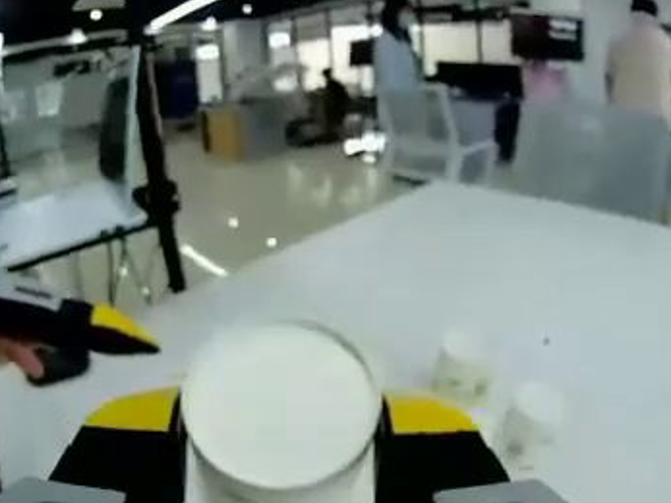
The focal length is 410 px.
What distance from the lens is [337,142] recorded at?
551.3cm

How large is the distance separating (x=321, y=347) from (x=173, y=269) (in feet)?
2.361

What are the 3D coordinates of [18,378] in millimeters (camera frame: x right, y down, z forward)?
(-416, 186, 413)

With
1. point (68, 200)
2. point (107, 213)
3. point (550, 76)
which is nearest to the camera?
point (107, 213)

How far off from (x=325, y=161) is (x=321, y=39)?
198.4cm

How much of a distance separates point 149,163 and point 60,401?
0.439 metres

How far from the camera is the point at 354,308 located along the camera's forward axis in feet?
1.941

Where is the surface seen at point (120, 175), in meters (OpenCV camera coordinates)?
(-0.319, -0.111, 0.547)

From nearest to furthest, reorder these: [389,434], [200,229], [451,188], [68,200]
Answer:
[389,434] → [68,200] → [451,188] → [200,229]

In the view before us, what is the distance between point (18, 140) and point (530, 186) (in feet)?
20.072

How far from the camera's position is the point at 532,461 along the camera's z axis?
28.7 cm

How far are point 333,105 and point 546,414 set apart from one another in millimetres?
5499

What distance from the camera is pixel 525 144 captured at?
1.013m

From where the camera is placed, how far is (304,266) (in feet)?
2.375

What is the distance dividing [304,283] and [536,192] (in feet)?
2.355

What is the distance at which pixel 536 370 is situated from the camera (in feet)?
1.428

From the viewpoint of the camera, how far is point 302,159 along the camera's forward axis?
5011 mm

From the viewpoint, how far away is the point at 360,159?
487.2 centimetres

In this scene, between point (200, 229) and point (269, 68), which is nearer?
point (200, 229)

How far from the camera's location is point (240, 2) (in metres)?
5.039

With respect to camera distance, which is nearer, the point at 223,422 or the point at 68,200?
the point at 223,422

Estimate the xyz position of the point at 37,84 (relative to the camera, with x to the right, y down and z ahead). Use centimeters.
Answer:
(-411.5, -230.2, 427.6)

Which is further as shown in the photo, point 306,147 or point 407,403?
point 306,147
